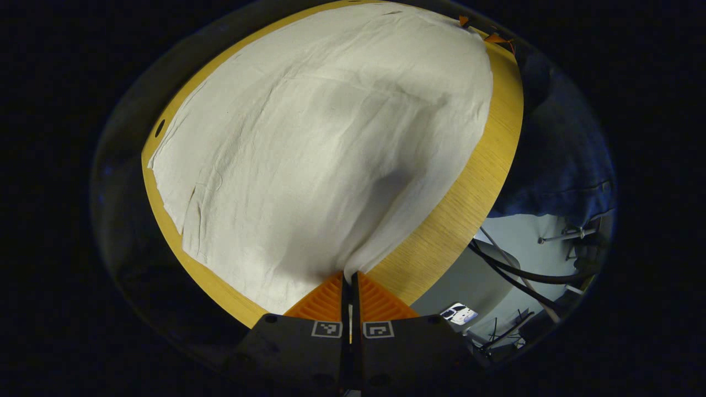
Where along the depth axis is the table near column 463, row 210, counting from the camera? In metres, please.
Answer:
0.133 m
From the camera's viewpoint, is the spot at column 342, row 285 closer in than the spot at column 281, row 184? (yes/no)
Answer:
yes
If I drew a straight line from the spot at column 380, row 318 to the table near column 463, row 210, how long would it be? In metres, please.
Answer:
0.118 m
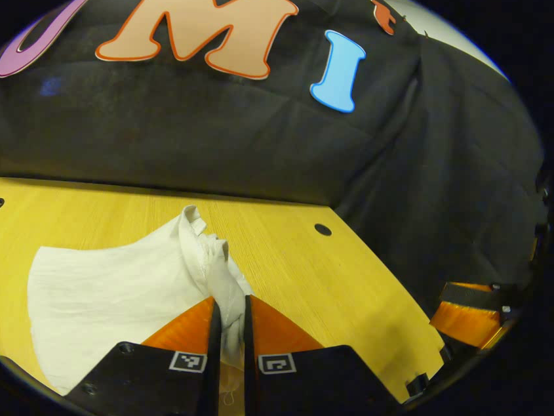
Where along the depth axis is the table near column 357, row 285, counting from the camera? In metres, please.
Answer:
0.418 m
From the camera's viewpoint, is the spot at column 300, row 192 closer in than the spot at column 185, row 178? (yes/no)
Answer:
no
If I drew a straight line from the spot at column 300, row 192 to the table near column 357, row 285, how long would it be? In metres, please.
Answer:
0.327 m
